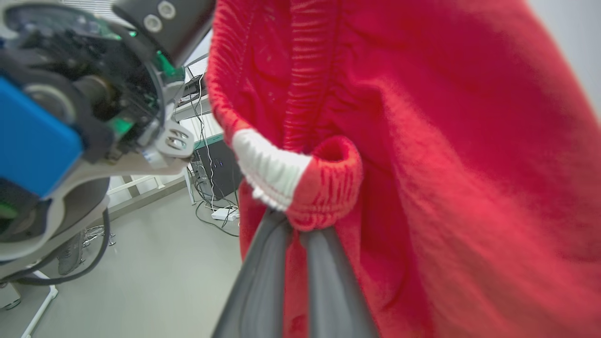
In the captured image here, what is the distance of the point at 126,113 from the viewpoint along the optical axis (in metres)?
0.07

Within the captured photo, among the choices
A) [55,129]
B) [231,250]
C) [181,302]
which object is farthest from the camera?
[231,250]

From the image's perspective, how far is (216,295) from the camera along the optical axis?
2.932ft

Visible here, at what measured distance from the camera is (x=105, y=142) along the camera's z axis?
62 millimetres

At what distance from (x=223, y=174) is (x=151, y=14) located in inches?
76.72

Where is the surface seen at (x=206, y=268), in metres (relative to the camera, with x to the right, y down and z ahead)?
(-0.431, 0.476, 1.076)

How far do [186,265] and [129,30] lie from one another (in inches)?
51.21

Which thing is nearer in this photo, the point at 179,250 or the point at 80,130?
the point at 80,130

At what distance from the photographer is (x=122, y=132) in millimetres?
66

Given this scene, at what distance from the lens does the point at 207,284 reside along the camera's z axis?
964 millimetres

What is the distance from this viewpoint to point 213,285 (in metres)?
0.95

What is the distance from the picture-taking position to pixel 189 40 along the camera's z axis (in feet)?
0.24

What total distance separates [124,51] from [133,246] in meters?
1.75

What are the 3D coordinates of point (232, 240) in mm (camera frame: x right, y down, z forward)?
(-357, 395, 1250)

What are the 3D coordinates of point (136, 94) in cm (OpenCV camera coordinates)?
(-4.9, -2.2, 6.8)

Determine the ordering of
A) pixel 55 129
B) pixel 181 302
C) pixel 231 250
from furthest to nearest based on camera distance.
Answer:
pixel 231 250
pixel 181 302
pixel 55 129

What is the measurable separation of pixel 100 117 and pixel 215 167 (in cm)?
189.0

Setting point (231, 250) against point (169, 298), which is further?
point (231, 250)

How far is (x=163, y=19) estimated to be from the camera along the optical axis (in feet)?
0.23

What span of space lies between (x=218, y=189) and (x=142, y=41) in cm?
191.7

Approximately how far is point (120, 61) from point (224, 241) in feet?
4.33

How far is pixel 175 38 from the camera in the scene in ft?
0.23

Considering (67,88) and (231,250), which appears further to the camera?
(231,250)
